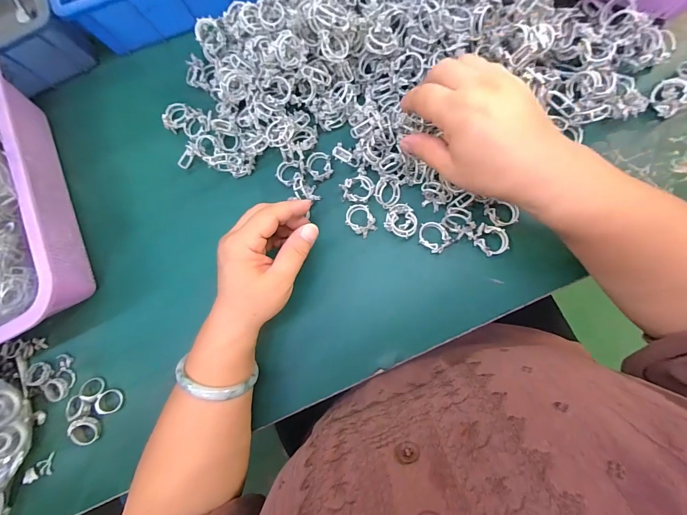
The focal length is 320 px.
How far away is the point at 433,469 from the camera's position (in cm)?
18.5

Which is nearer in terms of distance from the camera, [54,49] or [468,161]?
[468,161]

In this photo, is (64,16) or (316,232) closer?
(316,232)

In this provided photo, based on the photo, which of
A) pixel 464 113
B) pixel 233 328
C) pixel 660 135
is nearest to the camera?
pixel 464 113

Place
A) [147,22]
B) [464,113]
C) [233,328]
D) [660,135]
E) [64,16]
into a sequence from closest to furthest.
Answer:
[464,113] → [233,328] → [660,135] → [64,16] → [147,22]

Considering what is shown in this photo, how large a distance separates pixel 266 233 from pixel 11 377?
1.144 feet

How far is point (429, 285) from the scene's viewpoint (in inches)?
12.24

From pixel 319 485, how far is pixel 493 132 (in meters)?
0.246

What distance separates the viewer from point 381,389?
0.922 feet

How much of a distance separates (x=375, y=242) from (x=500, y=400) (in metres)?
0.171

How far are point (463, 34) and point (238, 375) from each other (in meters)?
0.347

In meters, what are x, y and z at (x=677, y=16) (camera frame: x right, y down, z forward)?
(0.304, -0.219, 0.293)

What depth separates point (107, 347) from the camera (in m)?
0.352

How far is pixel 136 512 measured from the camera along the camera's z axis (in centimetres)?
25.8

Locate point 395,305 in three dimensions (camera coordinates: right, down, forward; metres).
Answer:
(0.050, 0.046, 0.312)

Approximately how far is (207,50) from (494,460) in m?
0.427

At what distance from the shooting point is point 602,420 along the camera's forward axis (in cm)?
16.5

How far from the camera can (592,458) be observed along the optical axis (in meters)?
0.155

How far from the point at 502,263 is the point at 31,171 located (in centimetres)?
45.5

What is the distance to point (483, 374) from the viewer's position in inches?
8.70

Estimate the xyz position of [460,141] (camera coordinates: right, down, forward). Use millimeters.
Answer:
(77, -77, 213)

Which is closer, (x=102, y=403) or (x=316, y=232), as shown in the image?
(x=316, y=232)

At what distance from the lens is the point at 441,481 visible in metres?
0.179
